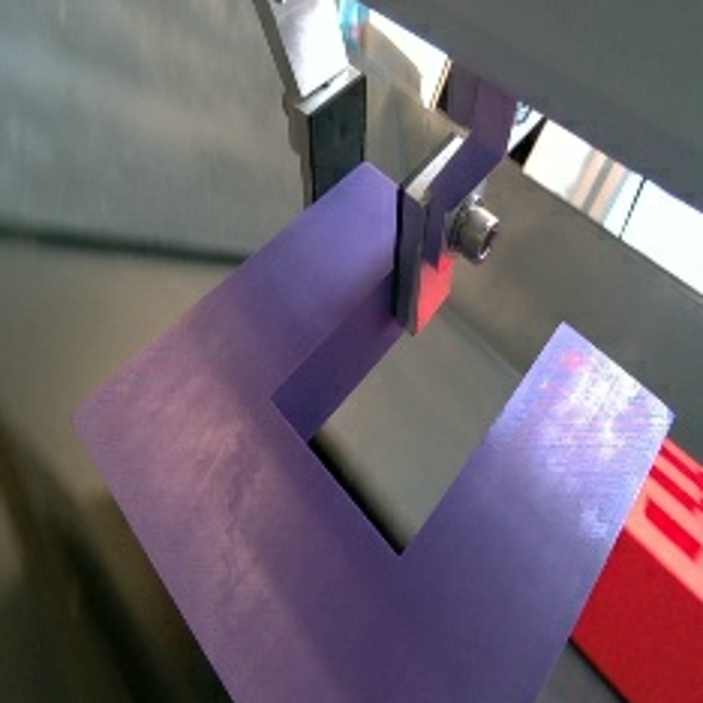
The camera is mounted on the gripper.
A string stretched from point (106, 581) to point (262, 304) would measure 88 millimetres.
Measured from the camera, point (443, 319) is 537 millimetres away.
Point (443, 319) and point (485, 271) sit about 68 millimetres from each other.
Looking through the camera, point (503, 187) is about 551 millimetres away.
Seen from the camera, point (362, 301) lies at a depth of 181 millimetres.
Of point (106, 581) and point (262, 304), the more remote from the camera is point (262, 304).
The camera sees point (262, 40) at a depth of 417 millimetres.
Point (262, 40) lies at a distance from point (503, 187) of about 296 millimetres.
